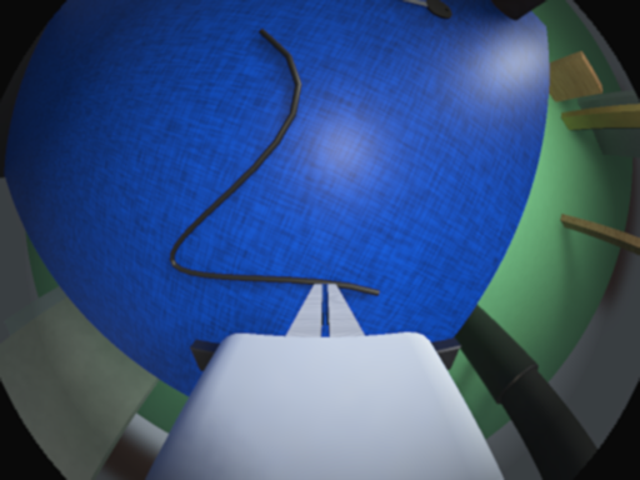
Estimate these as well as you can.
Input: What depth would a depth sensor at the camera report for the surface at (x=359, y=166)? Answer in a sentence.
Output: From the lens, the surface at (x=359, y=166) is about 13.0cm away.
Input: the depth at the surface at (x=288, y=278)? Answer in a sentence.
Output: The z-distance from the camera to the surface at (x=288, y=278) is 14.6cm.
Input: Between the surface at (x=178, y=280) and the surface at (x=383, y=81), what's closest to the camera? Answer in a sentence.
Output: In the depth comparison of the surface at (x=178, y=280) and the surface at (x=383, y=81), the closer one is the surface at (x=383, y=81).
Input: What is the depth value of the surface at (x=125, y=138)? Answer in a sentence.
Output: Measured from the camera, the surface at (x=125, y=138) is 12.3cm away.
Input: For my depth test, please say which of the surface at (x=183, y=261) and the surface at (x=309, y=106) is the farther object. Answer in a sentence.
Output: Given the surface at (x=183, y=261) and the surface at (x=309, y=106), the farther one from the lens is the surface at (x=183, y=261).
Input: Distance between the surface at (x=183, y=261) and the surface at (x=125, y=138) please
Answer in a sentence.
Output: Measured in 3D, the distance from the surface at (x=183, y=261) to the surface at (x=125, y=138) is 12.9cm.
